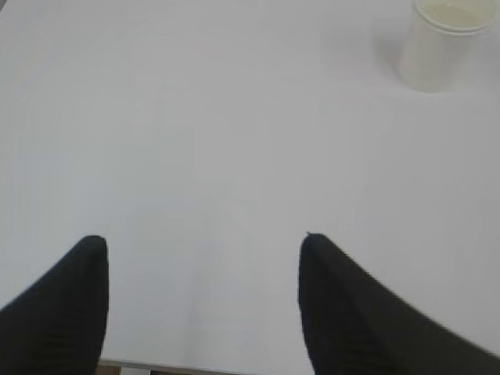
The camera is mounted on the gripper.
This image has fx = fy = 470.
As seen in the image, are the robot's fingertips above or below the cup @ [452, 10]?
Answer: below
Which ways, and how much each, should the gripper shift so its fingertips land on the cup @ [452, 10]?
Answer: right 23.7 cm, up 3.4 cm, forward 36.7 cm
